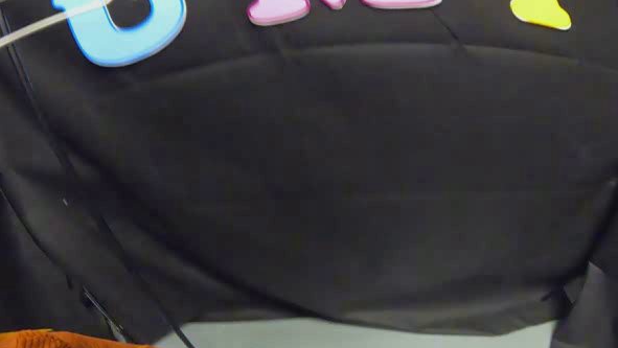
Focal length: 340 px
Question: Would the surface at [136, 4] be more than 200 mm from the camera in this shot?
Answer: Yes

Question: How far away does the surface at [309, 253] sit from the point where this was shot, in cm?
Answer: Looks like 80.1 cm.

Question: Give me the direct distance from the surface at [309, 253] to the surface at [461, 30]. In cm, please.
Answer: About 66.8 cm.

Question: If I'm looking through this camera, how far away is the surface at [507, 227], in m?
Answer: It's about 0.722 m away.

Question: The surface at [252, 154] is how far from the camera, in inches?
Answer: 26.8 in.

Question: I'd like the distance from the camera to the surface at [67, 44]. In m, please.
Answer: Depth: 0.567 m.

